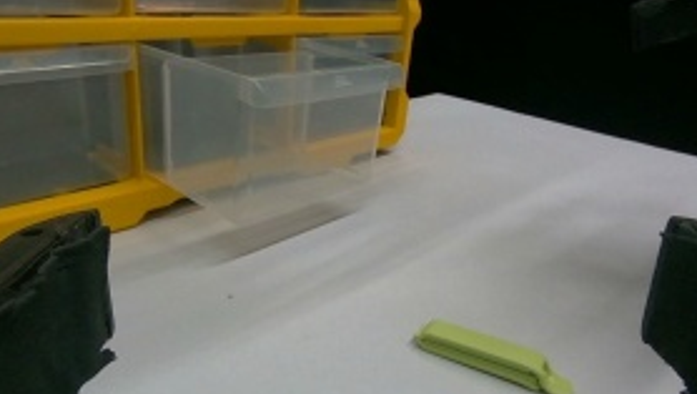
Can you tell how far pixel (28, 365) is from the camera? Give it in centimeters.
7.1 centimeters
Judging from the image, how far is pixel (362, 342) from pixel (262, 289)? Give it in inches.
2.5 inches
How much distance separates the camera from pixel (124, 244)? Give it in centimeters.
30.5 centimeters
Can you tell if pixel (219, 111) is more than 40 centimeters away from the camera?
No
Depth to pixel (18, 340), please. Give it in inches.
2.7 inches
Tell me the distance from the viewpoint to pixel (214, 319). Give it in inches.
9.8 inches
